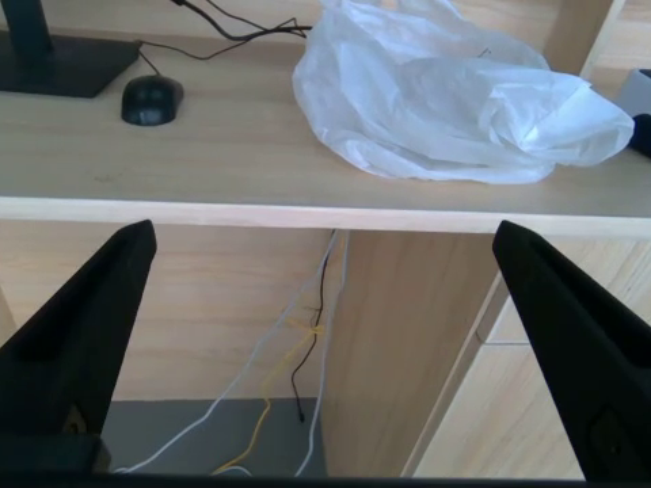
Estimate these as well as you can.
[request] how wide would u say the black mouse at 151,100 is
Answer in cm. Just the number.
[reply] 5.3
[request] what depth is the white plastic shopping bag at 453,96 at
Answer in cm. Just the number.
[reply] 29.2
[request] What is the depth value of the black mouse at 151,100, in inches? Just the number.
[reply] 16.4
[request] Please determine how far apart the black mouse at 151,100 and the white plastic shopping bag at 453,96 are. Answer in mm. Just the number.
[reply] 275
